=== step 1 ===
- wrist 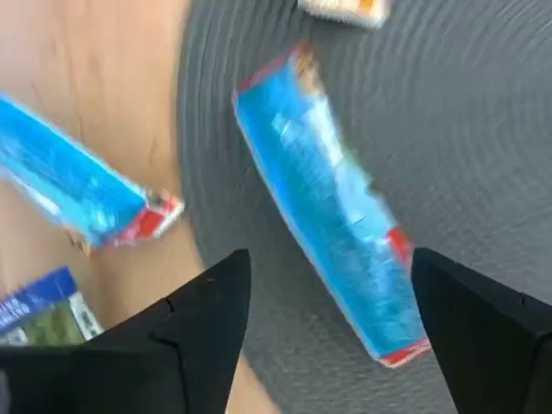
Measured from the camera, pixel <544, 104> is 14.4 centimeters away.
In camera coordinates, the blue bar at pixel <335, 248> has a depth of 13.7 centimeters.
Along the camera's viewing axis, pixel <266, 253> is 15.6 centimeters out.
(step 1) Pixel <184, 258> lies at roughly 16.1 centimeters from the camera.
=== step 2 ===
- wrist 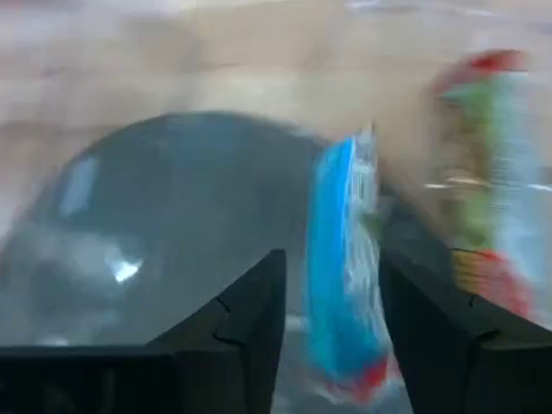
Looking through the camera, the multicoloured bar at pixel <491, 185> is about 15.0 centimeters away.
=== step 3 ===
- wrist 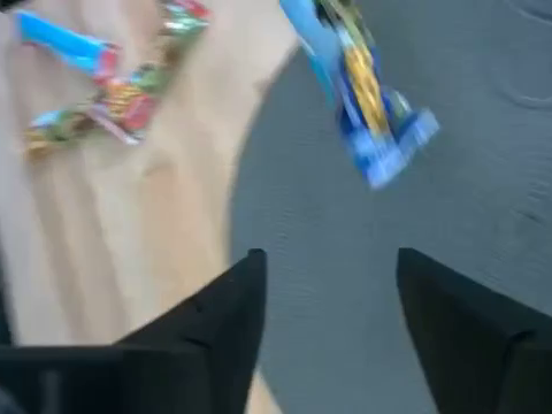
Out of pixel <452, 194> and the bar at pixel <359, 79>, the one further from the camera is pixel <452, 194>.
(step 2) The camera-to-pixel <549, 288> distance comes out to 15.4 centimeters.
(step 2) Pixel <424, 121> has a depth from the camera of 18.2 centimeters.
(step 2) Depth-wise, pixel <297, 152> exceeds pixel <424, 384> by 13.2 centimeters.
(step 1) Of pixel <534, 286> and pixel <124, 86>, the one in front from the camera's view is pixel <534, 286>.
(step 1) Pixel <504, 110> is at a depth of 14.6 centimeters.
